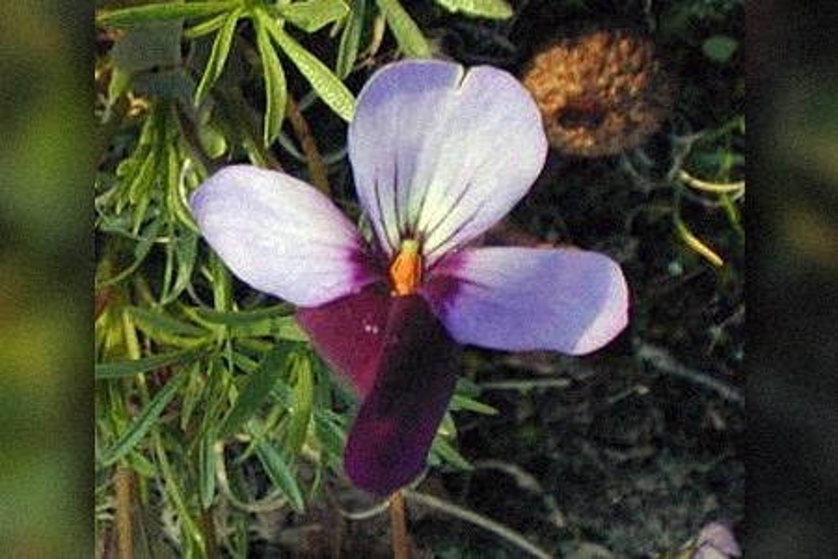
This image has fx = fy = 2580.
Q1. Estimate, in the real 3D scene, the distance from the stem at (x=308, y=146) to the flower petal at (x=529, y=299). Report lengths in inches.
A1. About 0.9 in, straight-line.

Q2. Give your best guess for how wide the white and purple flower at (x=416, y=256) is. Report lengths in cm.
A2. That'd be about 3.5 cm.

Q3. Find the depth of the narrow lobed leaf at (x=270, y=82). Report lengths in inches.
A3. It's about 8.4 in away.

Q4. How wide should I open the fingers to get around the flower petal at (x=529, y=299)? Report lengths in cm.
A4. 0.8 cm

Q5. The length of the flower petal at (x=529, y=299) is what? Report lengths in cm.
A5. Roughly 1.7 cm at its longest.

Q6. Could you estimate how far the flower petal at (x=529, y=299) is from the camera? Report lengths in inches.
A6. 8.4 in, roughly.

